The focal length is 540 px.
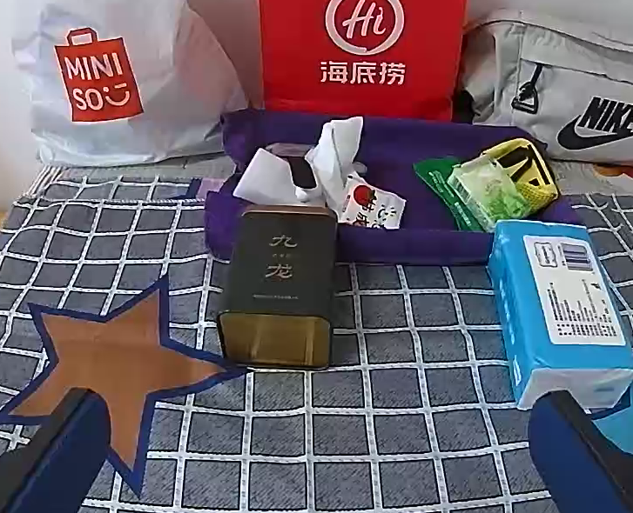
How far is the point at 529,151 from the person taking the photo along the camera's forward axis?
553 millimetres

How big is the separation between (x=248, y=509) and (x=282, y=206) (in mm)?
241

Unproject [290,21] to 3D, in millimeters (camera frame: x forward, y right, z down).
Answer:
(541, -29, -255)

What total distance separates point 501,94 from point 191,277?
427 millimetres

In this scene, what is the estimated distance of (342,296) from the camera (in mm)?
450

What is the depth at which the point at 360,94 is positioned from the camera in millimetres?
598

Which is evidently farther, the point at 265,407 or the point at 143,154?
the point at 143,154

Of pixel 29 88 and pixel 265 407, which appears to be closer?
pixel 265 407

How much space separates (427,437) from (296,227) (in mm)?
189

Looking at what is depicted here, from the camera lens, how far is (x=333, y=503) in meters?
0.315

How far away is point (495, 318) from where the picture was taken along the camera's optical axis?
43.5 centimetres

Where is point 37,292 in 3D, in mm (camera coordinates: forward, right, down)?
(435, -250, 33)

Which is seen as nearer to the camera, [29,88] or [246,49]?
[29,88]

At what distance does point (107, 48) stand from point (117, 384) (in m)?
0.311

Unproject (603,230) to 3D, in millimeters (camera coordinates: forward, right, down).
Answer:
(521, 311, -27)

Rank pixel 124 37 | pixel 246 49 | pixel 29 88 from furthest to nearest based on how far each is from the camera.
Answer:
1. pixel 246 49
2. pixel 29 88
3. pixel 124 37

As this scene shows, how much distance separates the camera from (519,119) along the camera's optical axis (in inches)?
23.75

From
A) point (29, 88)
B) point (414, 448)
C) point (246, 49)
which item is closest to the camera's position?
point (414, 448)

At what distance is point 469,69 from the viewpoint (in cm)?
61.9

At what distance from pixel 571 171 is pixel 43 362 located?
2.018ft

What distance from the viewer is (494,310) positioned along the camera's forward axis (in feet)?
1.449

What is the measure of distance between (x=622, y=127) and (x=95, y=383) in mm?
647

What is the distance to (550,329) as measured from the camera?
0.352 m
